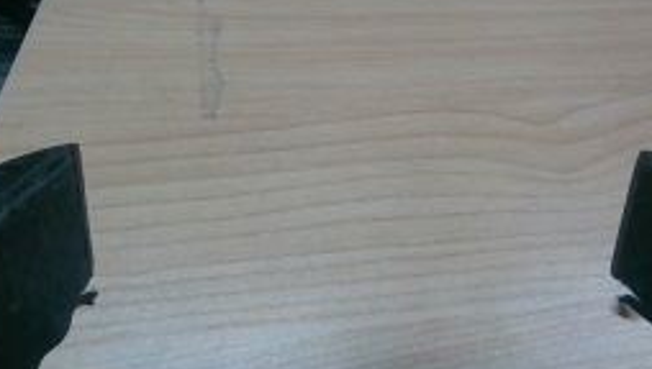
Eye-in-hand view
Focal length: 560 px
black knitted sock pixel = Not found
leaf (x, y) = No leaf in view
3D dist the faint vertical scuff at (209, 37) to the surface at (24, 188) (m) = 0.18
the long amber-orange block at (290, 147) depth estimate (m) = Not in the image
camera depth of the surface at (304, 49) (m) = 0.24
